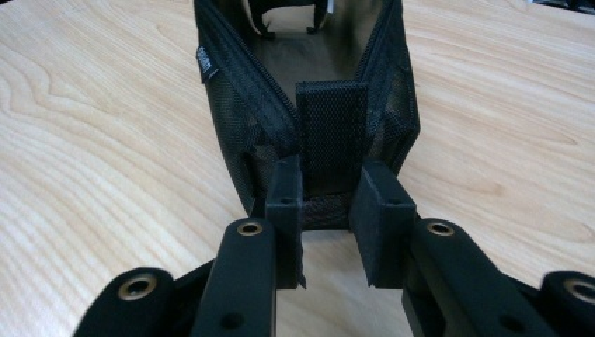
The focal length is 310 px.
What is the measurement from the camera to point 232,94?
97 mm

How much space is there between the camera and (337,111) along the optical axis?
0.264ft

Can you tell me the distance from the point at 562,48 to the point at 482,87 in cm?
9.6

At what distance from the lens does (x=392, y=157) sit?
102 mm

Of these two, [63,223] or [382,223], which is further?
[63,223]

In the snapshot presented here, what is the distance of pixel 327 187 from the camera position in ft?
0.30

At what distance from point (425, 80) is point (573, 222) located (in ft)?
0.41

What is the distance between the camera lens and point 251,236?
69mm

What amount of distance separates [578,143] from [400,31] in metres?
0.15

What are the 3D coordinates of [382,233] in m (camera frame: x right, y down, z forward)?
(0.021, 0.016, 0.075)

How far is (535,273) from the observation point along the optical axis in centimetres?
13.3

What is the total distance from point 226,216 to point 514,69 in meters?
0.24

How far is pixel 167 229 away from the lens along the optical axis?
0.15 m

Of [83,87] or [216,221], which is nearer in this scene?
[216,221]

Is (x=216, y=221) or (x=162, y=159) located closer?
(x=216, y=221)

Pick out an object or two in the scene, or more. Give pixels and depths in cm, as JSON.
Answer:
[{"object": "pouch", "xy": [240, 106], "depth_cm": 9.6}, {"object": "small label", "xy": [204, 63], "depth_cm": 10.5}]

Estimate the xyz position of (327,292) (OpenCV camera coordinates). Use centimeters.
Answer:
(1.3, 5.4, 13.1)

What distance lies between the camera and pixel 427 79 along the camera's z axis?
0.734 ft
